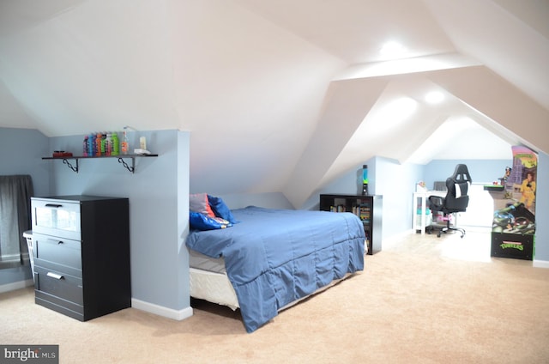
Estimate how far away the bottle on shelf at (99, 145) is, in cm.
368.1
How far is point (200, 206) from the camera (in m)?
3.631
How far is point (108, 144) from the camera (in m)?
3.586
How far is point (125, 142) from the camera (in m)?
3.500
